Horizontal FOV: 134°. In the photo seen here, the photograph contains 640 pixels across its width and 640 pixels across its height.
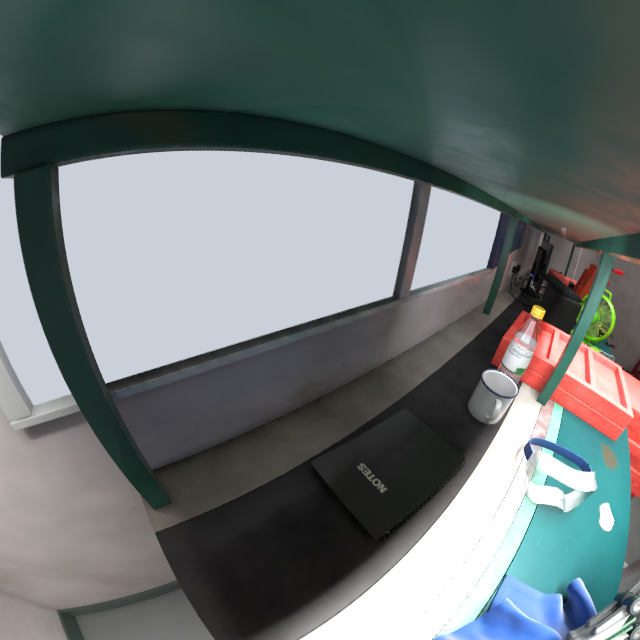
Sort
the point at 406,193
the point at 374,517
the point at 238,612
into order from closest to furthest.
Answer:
1. the point at 238,612
2. the point at 374,517
3. the point at 406,193

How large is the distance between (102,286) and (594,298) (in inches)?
30.65

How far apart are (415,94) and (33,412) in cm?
39.6

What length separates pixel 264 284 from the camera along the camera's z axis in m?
0.307

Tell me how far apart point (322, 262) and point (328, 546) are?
364 mm

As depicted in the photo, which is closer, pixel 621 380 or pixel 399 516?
pixel 399 516

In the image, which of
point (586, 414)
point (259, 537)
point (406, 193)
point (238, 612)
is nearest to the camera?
point (238, 612)

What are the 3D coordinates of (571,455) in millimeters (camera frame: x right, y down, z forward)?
(503, 271, 334)

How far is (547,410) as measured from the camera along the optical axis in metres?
0.475

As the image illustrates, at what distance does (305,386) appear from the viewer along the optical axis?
45.3 centimetres

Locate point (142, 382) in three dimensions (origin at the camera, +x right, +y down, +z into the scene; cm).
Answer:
(-18.2, 6.4, 23.5)

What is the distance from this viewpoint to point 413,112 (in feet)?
0.390

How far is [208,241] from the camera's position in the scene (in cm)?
24.2

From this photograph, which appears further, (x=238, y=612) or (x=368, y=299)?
(x=368, y=299)

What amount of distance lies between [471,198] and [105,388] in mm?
619

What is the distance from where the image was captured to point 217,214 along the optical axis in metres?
0.235

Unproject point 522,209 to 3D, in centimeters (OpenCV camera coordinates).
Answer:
(58.6, -32.0, 59.6)

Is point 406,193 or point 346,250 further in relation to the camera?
point 406,193

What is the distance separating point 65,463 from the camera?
8.12 inches

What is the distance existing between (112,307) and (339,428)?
376 millimetres

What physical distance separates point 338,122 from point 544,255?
1510 mm

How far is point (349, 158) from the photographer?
232 mm

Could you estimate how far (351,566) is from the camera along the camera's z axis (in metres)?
0.232
